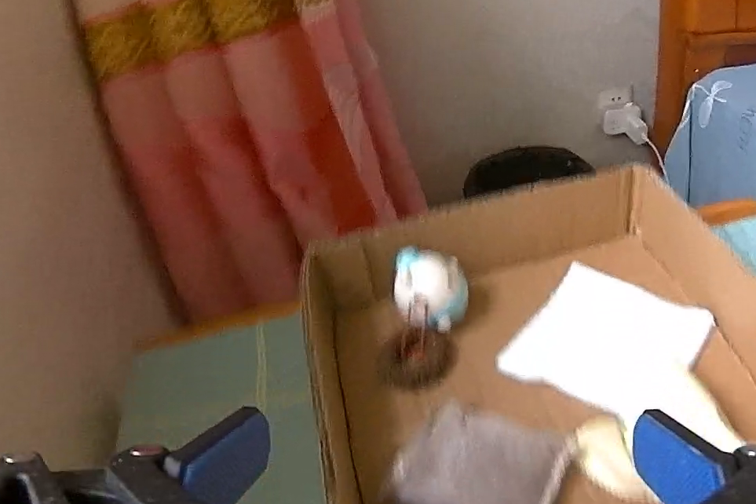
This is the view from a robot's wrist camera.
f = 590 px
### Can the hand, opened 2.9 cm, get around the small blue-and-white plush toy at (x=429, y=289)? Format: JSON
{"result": false}

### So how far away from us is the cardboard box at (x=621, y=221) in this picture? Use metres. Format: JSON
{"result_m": 0.438}

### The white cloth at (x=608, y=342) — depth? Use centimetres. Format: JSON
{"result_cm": 35.3}

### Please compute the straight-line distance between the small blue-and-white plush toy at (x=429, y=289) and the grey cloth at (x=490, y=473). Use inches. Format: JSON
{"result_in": 4.9}

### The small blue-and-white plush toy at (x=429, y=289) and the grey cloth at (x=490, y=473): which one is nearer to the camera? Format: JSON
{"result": "grey cloth"}

